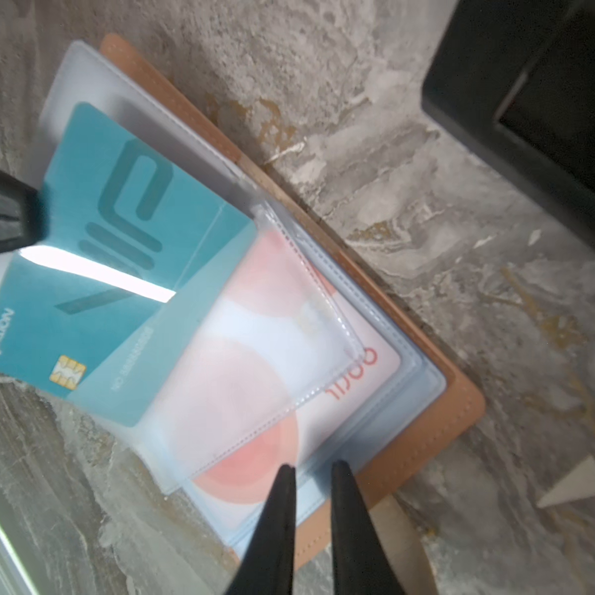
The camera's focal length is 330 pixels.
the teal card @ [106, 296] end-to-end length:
8.1 cm
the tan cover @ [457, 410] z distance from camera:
9.2 cm
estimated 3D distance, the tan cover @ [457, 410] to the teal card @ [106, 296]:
10.7 cm
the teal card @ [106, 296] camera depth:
10.1 cm
